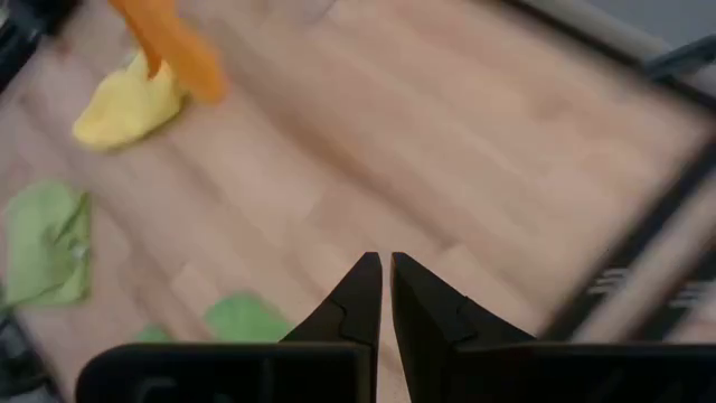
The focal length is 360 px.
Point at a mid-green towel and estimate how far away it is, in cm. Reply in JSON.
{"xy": [48, 211], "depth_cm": 50.3}
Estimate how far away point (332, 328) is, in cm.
6.3
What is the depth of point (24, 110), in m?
0.588
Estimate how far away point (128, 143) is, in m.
0.522
